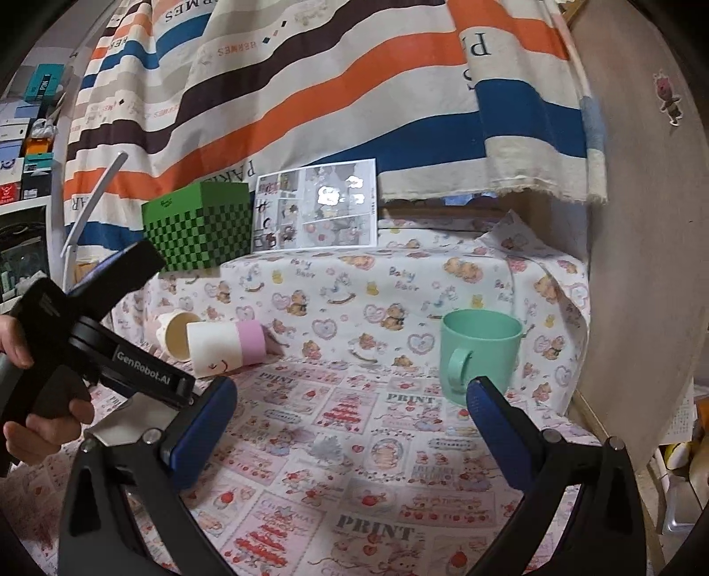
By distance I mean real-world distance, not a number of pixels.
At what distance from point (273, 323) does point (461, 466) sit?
313 mm

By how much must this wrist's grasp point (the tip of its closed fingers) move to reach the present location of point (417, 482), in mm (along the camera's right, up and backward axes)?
(50, -109, -46)

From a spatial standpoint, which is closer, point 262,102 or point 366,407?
point 366,407

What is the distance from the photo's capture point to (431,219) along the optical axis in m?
0.416

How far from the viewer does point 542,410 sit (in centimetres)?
22.5

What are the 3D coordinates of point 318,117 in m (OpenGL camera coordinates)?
(-0.061, 0.318, -0.400)

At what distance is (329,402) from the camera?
29.1 centimetres

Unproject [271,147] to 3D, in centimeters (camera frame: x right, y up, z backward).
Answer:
(-15.5, 28.8, -44.5)

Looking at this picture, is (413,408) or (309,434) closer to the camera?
(309,434)

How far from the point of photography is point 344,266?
0.337 metres

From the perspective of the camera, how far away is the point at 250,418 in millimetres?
259

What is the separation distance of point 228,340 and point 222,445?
0.499 ft

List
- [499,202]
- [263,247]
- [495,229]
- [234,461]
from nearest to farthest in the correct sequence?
[234,461]
[495,229]
[499,202]
[263,247]

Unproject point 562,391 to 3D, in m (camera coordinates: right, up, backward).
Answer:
(0.297, -0.132, -0.286)

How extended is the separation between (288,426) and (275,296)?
18.5cm

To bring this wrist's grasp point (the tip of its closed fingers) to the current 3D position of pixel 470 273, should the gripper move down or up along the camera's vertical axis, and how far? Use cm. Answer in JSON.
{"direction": "up", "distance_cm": 6.7}

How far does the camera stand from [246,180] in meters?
0.479

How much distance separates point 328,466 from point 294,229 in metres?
0.367

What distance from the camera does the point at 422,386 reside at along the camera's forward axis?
0.310 m

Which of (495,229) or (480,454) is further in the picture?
(495,229)

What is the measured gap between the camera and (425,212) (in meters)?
0.420

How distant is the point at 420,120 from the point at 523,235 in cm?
23.4

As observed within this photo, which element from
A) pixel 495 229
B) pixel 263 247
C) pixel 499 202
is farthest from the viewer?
pixel 263 247

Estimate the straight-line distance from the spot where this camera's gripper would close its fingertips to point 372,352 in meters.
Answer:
0.242

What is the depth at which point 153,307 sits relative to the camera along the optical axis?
1.466ft

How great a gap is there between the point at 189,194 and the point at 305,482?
39.8 centimetres

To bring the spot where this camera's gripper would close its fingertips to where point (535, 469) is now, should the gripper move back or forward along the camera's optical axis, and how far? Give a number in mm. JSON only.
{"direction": "back", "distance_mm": 77}
